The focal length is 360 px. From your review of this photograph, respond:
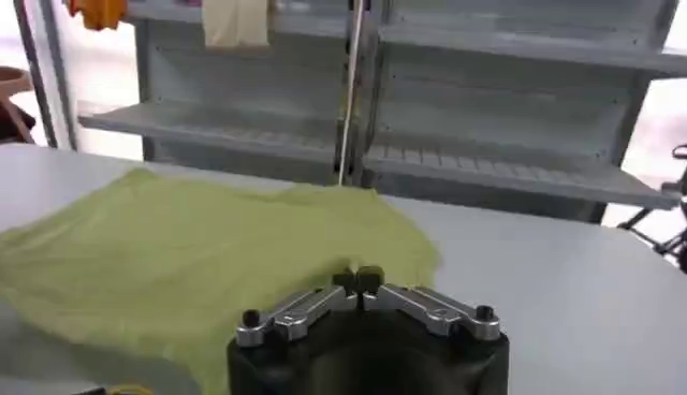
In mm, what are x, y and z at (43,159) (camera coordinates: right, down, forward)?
(-565, -84, 653)

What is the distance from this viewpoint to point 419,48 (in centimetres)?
129.7

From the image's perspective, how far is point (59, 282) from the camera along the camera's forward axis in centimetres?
35.7

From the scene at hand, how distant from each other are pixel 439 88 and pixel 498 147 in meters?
0.314

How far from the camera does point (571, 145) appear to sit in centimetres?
133.6

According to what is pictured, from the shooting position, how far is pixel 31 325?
0.307 metres

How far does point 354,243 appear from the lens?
0.485m

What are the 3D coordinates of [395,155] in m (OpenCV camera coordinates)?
(0.153, -0.159, 1.148)

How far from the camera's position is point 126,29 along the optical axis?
5.270 feet

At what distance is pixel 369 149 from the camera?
3.851 ft

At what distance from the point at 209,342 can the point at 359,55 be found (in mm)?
768

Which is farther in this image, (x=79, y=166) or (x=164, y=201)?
(x=79, y=166)

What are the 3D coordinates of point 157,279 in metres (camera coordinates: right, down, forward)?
(-0.203, 0.080, 0.376)

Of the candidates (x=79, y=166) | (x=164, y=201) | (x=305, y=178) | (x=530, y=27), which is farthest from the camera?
(x=305, y=178)

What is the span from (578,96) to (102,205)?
1460 millimetres

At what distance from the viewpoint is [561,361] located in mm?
328

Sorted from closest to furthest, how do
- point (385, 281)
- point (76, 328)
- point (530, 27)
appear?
1. point (76, 328)
2. point (385, 281)
3. point (530, 27)

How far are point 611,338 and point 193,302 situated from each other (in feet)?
1.398

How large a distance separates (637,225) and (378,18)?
4.340 ft

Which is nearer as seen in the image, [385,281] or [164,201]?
[385,281]

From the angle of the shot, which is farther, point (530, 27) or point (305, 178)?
point (305, 178)

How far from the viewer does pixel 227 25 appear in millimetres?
1010

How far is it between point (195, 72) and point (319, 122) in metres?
0.557
